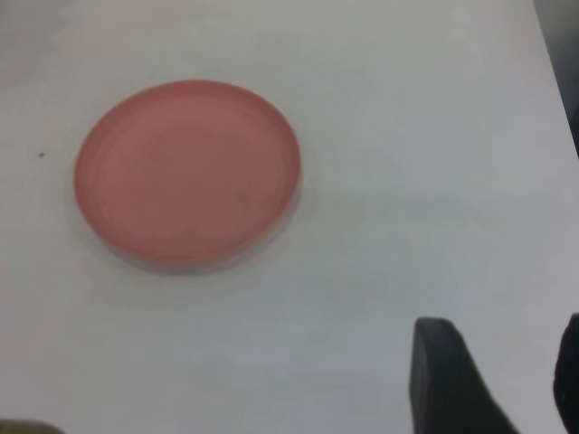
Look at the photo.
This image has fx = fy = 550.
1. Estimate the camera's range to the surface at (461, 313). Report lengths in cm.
The camera is 45.1 centimeters from the surface at (461, 313).
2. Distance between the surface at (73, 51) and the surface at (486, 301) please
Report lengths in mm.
487 millimeters or so.
